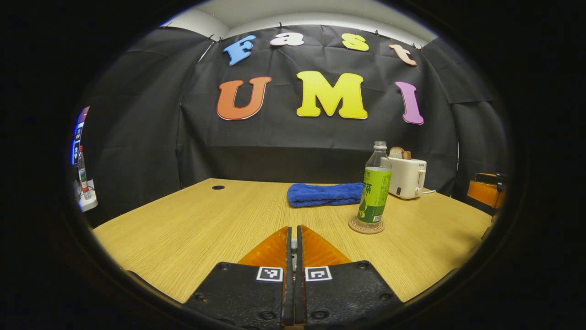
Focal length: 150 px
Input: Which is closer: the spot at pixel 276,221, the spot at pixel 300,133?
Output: The spot at pixel 276,221.
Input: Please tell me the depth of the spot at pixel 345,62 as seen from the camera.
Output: Roughly 55.6 cm.
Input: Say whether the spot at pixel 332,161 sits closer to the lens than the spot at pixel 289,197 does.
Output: No.
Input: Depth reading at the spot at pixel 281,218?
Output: Roughly 33.4 cm.
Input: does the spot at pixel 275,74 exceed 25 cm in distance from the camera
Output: Yes.
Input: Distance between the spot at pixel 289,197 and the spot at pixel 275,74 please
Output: Roughly 70.5 cm.
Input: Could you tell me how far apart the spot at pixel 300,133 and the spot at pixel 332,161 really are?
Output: Roughly 19.8 cm.
